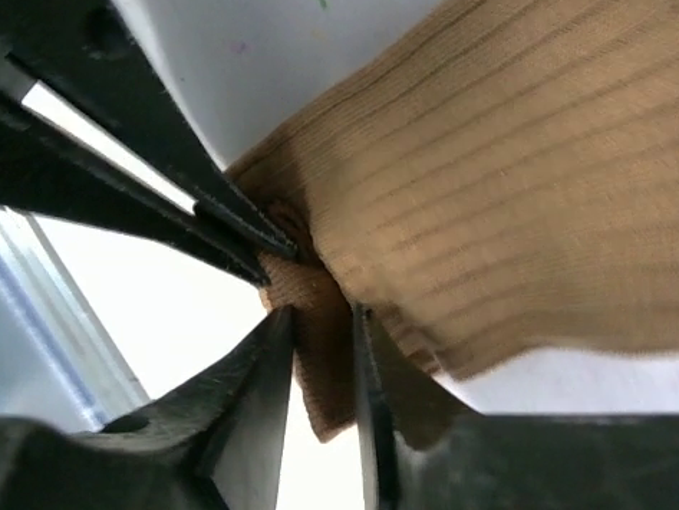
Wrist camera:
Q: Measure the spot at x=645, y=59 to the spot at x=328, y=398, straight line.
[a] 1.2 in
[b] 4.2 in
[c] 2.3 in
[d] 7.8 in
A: [b]
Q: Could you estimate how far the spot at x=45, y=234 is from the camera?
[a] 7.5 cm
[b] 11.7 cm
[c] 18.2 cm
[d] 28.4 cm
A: [d]
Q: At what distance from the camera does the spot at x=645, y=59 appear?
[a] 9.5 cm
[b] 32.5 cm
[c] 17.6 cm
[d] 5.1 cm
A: [a]
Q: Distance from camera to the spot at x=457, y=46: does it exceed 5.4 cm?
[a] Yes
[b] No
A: [a]
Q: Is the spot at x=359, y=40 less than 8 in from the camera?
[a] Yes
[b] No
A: [a]
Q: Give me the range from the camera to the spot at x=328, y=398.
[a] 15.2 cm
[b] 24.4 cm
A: [a]
